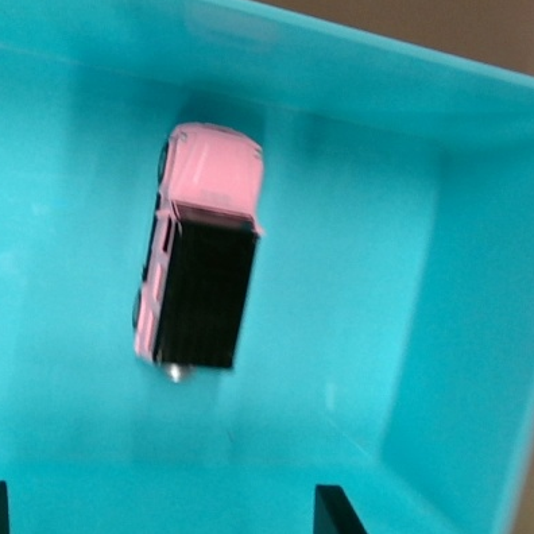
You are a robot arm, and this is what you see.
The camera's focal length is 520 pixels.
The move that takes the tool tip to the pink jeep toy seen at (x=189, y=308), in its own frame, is 0.6 centimeters to the right, 4.7 centimeters up and 10.0 centimeters forward.
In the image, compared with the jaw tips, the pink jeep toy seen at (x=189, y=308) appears higher.
